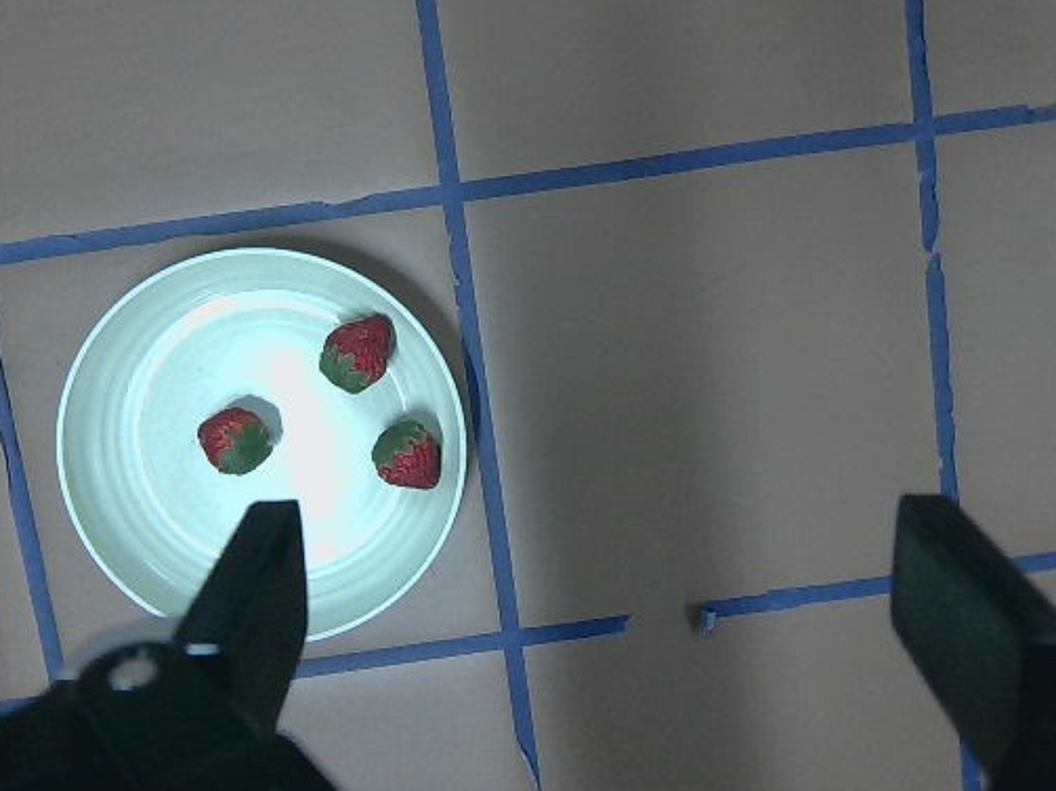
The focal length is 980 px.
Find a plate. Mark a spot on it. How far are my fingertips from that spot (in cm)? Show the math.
Where the fingertips would meet: pixel (598, 525), depth ≈ 15.9 cm
Plate: pixel (227, 328), depth ≈ 48.3 cm
Ahead = object depth − fingertip depth = 48.3 − 15.9 = 32.4 cm
Right of the fingertips ≈ -15.9 cm
Down from the fingertips ≈ -1.8 cm
Total distance = √(ahead² + right² + down²) = √(32.4² + (-15.9)² + (-1.8)²) = 36.1 cm
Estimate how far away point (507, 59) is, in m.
0.48
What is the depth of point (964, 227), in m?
0.50
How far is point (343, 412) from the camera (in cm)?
49.0
